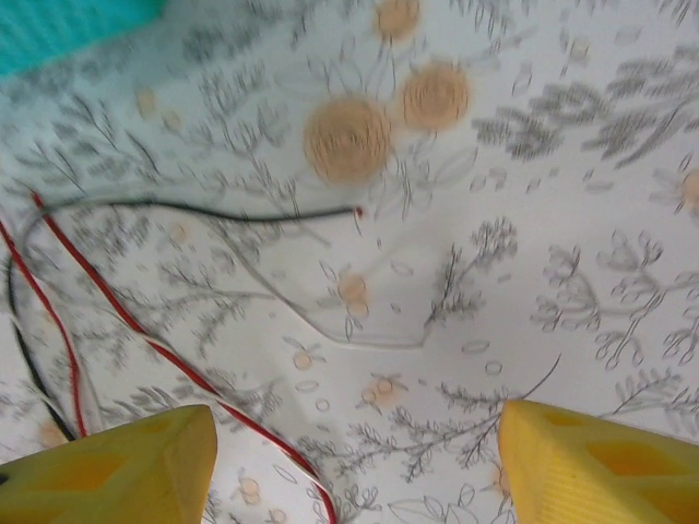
Seen from my wrist camera, is the teal basket at pixel (39,30) above or below my line, and how far?
Up by 8.5 centimetres.
Should the TCP slide left or right to align with the teal basket at pixel (39,30)?
Left.
